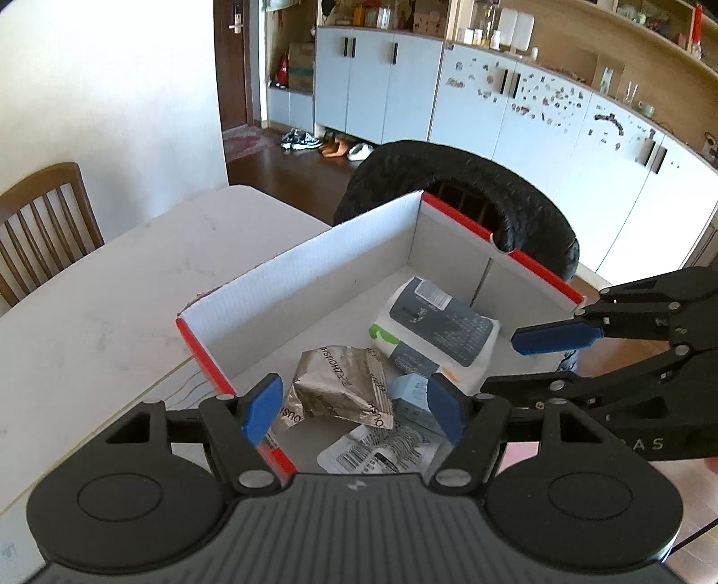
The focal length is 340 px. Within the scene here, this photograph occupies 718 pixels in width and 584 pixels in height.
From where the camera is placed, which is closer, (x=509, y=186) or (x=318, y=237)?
(x=318, y=237)

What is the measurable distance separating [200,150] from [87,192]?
0.459 meters

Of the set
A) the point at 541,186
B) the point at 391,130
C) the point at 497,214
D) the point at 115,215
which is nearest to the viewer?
the point at 497,214

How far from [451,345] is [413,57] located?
193.2cm

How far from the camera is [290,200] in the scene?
194.0cm

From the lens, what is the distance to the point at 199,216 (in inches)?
18.94

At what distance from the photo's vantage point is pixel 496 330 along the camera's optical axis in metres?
0.297

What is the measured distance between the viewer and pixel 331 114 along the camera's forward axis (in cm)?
223.1

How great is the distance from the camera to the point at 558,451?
5.7 centimetres

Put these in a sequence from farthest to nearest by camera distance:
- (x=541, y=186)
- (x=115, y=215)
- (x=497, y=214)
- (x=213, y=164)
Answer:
(x=541, y=186), (x=213, y=164), (x=115, y=215), (x=497, y=214)

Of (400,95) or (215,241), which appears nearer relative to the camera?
(215,241)

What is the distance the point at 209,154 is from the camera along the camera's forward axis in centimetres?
111.7

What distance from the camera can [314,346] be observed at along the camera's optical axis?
33.5 centimetres

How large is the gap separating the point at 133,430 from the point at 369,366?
22.5 cm

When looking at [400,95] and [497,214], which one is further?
[400,95]

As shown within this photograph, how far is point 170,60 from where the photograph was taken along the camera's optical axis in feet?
2.487

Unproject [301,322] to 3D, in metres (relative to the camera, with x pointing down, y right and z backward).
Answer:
(0.023, -0.055, -0.333)

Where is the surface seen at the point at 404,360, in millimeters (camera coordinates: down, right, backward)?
(57, 46, -307)

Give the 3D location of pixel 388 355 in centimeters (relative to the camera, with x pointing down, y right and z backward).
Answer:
(5.2, 3.1, -31.0)

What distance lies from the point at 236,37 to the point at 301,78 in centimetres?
81.0

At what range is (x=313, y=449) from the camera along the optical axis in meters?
0.262

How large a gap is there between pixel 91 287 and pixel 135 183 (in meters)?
0.794

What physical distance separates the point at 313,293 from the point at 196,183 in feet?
3.617
